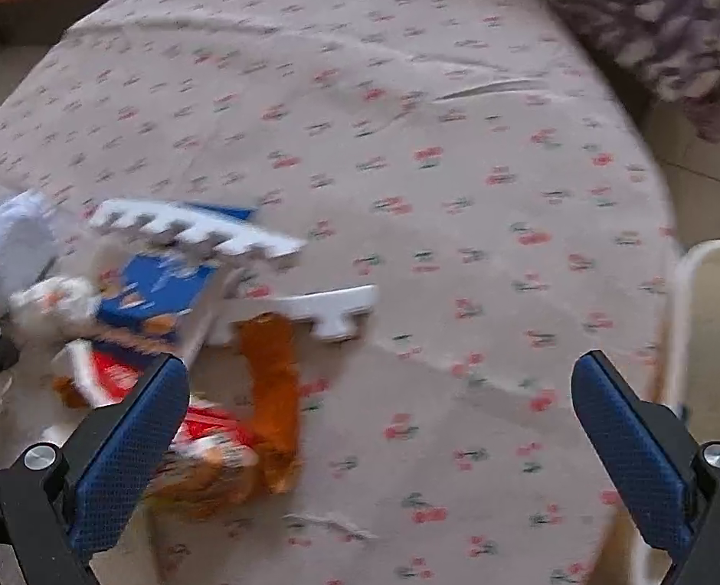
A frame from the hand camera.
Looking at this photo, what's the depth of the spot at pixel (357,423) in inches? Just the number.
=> 8.7
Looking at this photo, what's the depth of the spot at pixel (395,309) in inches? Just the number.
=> 9.4
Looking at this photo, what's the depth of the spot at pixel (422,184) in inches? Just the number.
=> 10.5
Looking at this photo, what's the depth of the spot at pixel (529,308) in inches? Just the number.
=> 9.0
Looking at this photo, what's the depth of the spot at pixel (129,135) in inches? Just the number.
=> 12.5
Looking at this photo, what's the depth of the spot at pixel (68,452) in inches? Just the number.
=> 2.9
